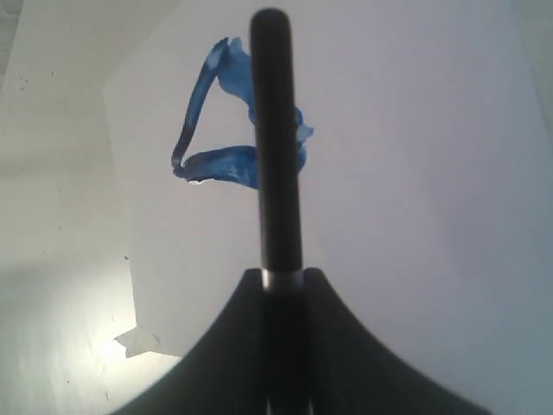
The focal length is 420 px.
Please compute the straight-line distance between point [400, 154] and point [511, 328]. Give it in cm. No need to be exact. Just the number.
7
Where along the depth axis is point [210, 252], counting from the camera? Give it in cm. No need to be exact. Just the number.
25
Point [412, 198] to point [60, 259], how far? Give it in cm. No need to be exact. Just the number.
45
